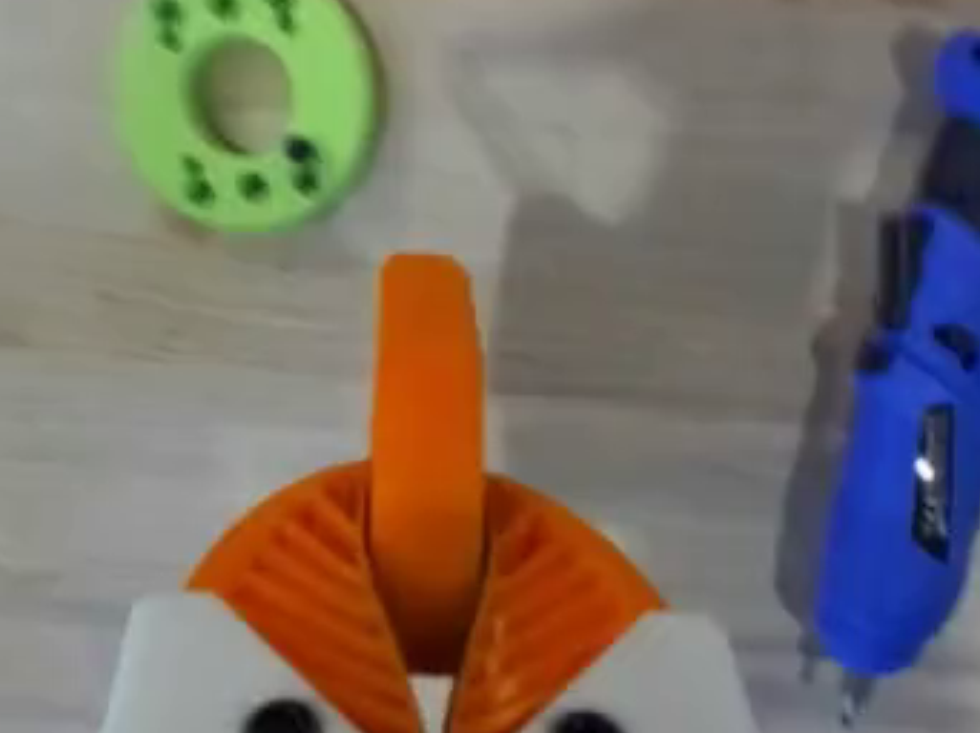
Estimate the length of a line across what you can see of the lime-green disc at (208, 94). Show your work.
True span: about 8.9 cm
Edge pixels: (116, 94), (376, 94)
Span in pixels = 376 - 116 = 260 px
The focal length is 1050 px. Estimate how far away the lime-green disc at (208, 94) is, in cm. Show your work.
Distance from the camera = focal length * true span / span in pixels = 1050 * 8.9 / 260 = 35.9 cm
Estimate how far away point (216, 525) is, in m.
0.415
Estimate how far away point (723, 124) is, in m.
0.350
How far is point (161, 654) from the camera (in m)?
0.150
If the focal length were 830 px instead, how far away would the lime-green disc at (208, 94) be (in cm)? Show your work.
Distance from the camera = focal length * true span / span in pixels = 830 * 8.9 / 260 = 28.4 cm
